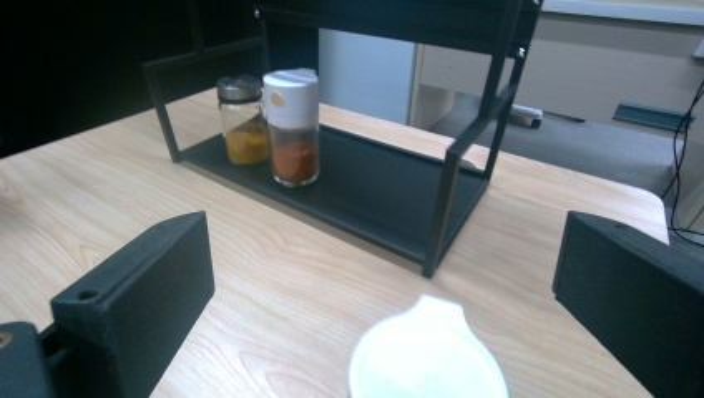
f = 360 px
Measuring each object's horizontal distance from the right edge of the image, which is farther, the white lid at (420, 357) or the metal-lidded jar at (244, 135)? The metal-lidded jar
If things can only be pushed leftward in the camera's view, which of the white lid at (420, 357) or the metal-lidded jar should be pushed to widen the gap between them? The metal-lidded jar
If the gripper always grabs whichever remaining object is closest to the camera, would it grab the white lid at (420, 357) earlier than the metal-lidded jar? Yes
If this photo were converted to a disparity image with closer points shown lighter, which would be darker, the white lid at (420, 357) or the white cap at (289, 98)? The white cap
